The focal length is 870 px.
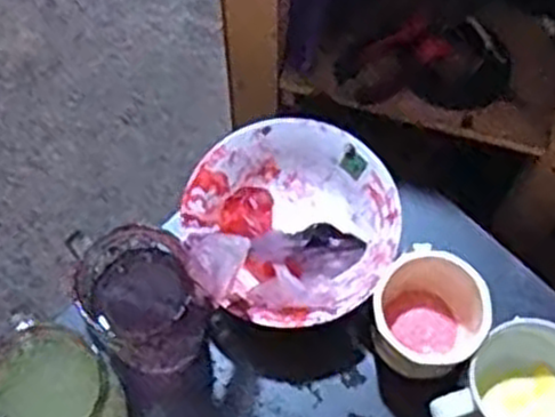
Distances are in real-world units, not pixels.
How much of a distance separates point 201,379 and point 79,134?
3.116 feet

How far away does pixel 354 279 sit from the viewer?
0.62 meters

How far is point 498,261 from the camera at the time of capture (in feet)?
2.25

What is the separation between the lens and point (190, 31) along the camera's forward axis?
5.184ft

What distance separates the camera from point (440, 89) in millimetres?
772

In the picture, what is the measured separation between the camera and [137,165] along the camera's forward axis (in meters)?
1.51

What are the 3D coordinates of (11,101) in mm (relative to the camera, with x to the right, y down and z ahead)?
(-472, -191, 1559)

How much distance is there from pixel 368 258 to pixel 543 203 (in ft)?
0.83

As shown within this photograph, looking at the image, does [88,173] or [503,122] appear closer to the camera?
[503,122]

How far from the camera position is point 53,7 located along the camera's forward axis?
1.62 meters

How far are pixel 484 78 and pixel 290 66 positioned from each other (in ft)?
0.57

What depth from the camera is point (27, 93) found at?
1.56 metres

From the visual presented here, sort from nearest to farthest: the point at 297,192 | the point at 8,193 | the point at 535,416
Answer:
the point at 535,416
the point at 297,192
the point at 8,193

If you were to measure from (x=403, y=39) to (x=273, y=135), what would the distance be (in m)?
0.18

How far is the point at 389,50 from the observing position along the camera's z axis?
0.77 meters

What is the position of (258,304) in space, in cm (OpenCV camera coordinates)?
(-1.3, 6.7, 61.4)

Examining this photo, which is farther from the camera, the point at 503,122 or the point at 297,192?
the point at 503,122

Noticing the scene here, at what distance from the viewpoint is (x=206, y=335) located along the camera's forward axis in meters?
0.64

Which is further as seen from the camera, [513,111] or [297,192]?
[513,111]

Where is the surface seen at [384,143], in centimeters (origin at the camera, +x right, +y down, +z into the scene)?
(11.9, -7.3, 96.8)

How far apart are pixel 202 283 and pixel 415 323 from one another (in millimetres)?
179

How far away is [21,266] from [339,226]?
35.63 inches

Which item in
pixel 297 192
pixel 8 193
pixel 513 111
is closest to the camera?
pixel 297 192
